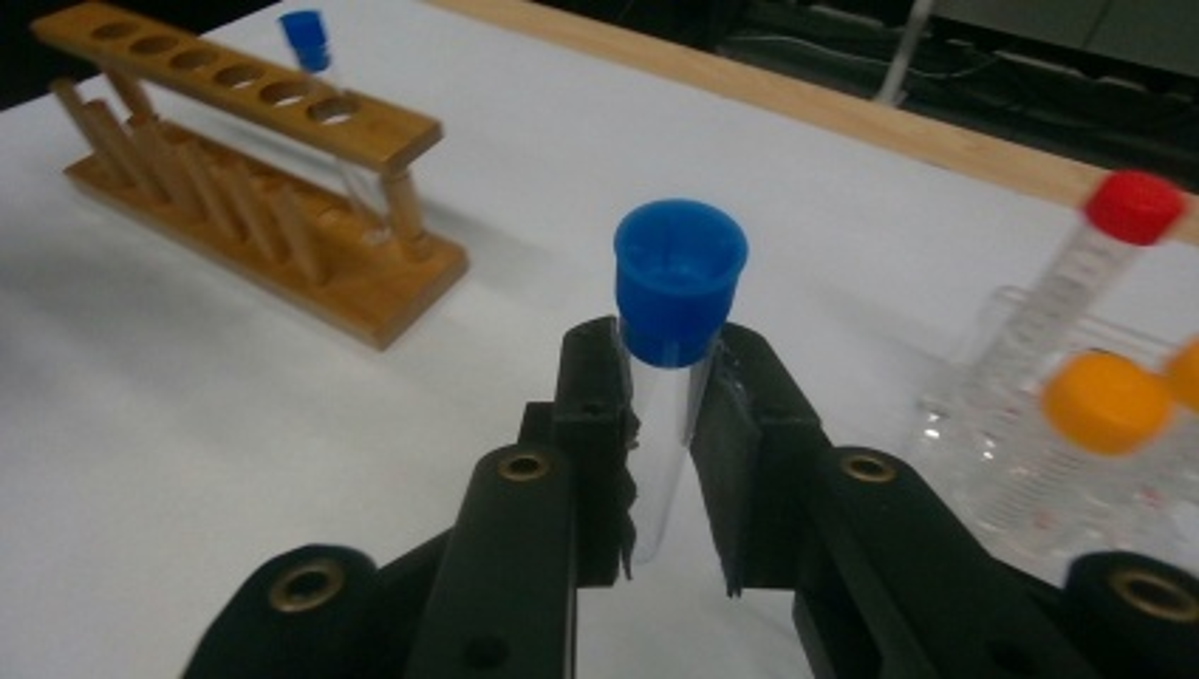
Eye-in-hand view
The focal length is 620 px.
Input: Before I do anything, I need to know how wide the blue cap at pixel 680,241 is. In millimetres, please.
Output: Around 12 millimeters, I'd say.
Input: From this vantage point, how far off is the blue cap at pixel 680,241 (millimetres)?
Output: 65 millimeters.
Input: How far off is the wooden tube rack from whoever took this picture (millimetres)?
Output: 280 millimeters from the camera.
